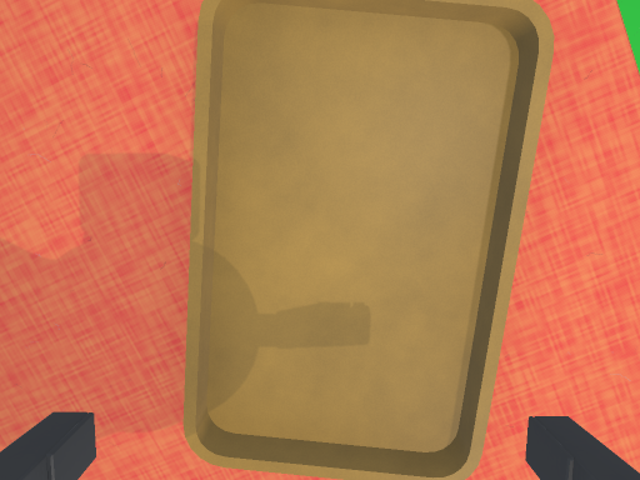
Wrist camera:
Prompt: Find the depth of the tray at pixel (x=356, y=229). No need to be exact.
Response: Maybe 22 centimetres.

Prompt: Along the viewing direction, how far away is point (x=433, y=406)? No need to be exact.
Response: Depth: 23 centimetres.

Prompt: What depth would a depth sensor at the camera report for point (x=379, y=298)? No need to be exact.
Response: 22 centimetres, roughly.

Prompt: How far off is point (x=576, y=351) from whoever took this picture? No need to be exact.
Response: Roughly 23 centimetres.

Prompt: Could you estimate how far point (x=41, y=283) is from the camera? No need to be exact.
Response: Somewhere near 23 centimetres.

